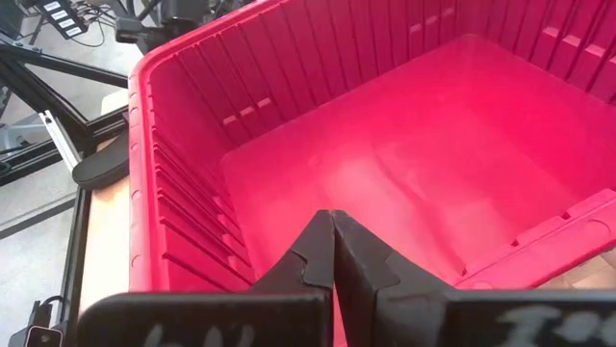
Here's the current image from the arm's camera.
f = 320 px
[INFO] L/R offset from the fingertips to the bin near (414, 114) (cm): right: 16
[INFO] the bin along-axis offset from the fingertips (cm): 42
